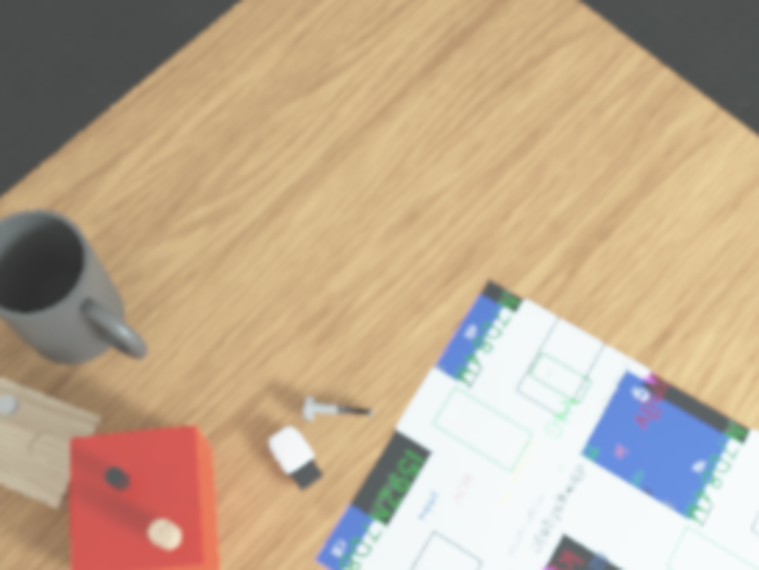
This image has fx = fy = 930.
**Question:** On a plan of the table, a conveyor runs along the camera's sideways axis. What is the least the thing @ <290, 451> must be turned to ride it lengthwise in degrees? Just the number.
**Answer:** 55

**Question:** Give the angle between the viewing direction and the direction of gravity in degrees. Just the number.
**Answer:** 21

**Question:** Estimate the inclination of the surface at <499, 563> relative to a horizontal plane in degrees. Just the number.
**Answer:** 0

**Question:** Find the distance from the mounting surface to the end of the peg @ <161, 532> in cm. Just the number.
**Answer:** 2.3

